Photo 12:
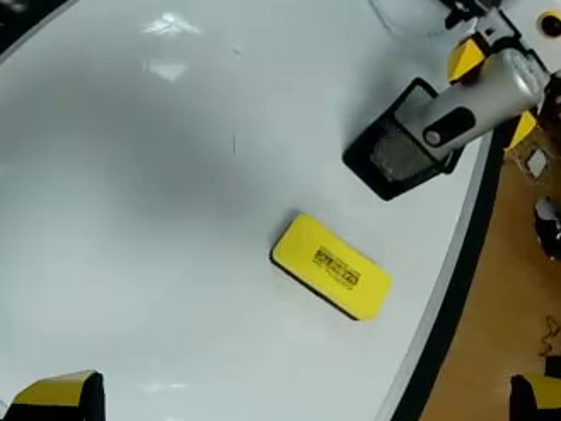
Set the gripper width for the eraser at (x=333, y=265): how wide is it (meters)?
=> 0.054 metres
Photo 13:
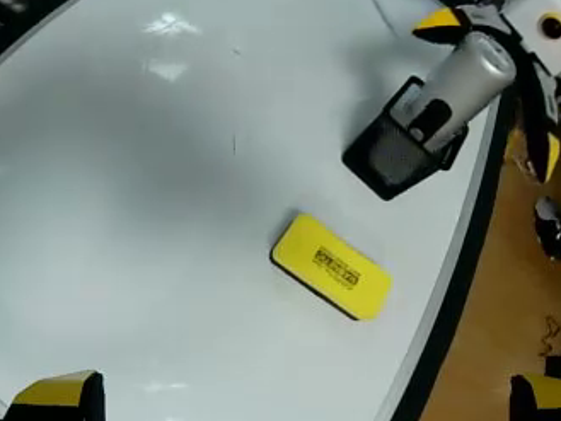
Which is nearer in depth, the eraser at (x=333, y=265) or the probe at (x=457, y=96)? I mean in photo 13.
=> The probe
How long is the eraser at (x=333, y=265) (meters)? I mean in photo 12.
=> 0.113 metres
